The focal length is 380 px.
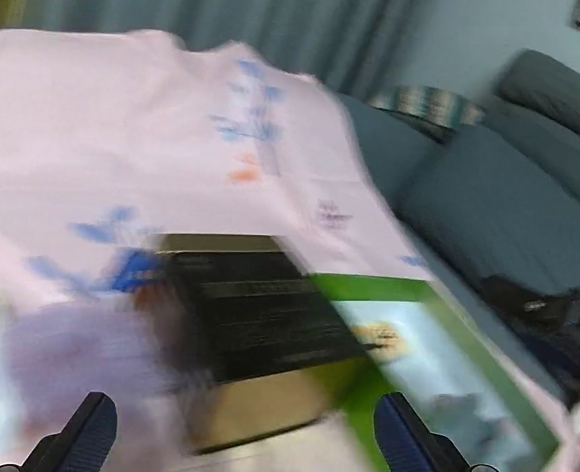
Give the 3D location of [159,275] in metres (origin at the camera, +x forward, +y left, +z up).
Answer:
(0.274, 0.097, -0.028)

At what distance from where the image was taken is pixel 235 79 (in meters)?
0.662

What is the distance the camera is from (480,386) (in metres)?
0.391

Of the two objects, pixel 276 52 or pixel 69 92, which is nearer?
pixel 69 92

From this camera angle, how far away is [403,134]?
1.004 metres

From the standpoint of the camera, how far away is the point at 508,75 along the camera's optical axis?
0.960 meters

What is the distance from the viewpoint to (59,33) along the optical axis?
0.506 metres

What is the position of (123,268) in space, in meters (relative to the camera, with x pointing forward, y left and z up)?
(0.302, 0.141, -0.025)

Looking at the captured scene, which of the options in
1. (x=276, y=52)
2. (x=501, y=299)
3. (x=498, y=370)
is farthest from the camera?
(x=276, y=52)

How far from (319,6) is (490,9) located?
2.242 ft

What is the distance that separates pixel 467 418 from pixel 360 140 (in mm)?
737

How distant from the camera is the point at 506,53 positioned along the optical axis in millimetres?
1127

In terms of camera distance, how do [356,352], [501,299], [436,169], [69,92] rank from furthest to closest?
[436,169] > [69,92] > [356,352] > [501,299]

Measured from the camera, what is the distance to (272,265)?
31.3 cm

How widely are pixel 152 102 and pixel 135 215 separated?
0.226m

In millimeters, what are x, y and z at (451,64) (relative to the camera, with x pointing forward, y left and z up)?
(1302, -636, 680)

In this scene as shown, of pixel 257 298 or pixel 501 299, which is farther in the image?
pixel 257 298

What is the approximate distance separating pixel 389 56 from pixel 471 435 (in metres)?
1.437

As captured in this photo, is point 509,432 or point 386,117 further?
point 386,117

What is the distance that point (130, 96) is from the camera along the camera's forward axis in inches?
21.88

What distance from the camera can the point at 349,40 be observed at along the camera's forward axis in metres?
1.262

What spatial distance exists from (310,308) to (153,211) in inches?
11.79

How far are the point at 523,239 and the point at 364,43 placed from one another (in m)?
0.934
